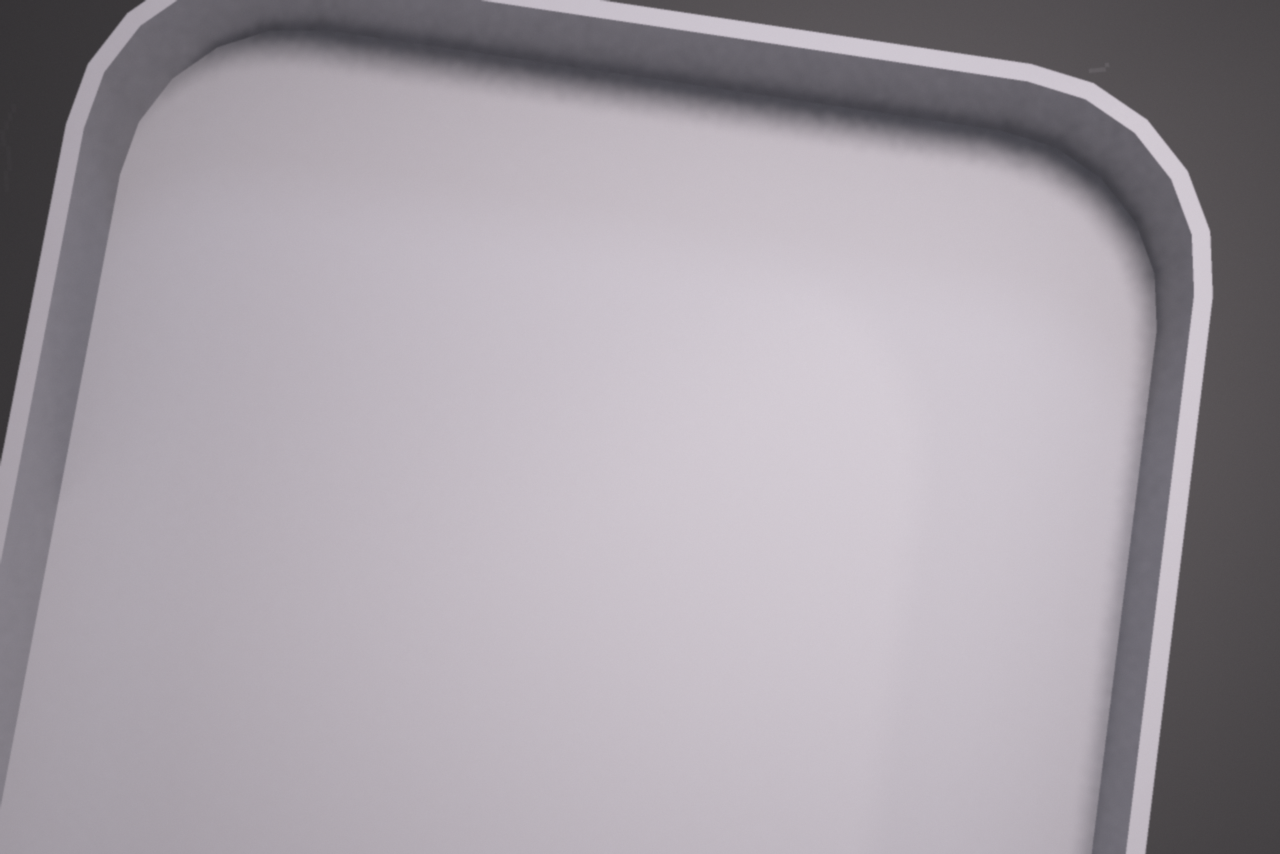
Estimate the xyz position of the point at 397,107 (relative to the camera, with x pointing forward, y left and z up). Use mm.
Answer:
(468, 44, 58)

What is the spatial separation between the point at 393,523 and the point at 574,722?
47mm

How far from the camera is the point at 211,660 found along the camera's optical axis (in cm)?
45.3

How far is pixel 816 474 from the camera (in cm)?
45.8

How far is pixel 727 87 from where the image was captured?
46.7cm

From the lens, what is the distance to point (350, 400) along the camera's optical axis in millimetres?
460

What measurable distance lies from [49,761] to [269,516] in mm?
57

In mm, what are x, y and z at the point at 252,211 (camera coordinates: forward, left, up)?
(465, 70, 39)

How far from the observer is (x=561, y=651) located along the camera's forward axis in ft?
1.486

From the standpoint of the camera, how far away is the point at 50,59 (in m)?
0.472

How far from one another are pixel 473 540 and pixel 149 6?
0.353 feet

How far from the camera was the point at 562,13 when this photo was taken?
0.439 meters

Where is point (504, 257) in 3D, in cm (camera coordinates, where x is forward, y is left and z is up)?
(46.4, 2.4, 3.0)

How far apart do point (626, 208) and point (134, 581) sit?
11.0 centimetres

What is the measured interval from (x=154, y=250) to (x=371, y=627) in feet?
0.258

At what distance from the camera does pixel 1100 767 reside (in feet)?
1.477

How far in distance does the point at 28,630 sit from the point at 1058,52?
0.695 feet

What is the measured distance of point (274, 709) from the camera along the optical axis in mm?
451
